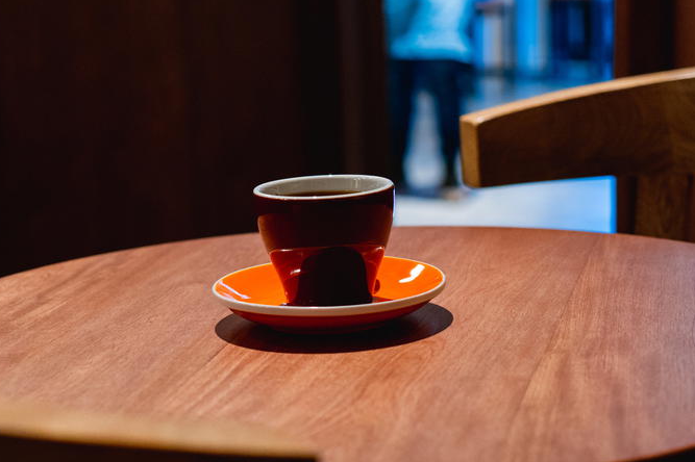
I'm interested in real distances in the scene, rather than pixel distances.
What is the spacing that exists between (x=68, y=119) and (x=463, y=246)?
1824 mm

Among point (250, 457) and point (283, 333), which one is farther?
point (283, 333)

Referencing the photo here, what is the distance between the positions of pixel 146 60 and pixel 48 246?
51 cm

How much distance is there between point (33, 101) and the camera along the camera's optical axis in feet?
8.80

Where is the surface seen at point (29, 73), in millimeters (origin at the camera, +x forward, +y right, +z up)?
(2673, -743, 369)

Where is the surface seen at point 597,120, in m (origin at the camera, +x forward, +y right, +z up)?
(1.43, 0.31, 0.14)

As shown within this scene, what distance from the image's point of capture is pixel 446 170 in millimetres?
5333

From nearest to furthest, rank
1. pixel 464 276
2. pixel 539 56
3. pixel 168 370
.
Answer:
pixel 168 370 → pixel 464 276 → pixel 539 56

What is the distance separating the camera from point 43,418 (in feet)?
1.16

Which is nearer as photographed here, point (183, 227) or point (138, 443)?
point (138, 443)

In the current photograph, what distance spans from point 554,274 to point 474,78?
8.71m

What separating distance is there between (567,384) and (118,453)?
384mm

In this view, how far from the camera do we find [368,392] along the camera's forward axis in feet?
2.21

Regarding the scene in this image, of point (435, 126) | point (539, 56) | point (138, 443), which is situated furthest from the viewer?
point (539, 56)

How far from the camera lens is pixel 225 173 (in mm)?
2893

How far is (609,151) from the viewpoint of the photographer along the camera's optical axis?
144 cm

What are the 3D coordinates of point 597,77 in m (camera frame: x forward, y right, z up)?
(9.39, 2.04, 1.26)

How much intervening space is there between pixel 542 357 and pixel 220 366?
208 millimetres

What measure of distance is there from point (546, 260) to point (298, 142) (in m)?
1.95

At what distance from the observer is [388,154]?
4.24 meters

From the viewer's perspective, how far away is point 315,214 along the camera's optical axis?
800 millimetres

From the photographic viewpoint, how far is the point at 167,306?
0.91 meters

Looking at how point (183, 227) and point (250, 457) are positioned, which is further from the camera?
point (183, 227)
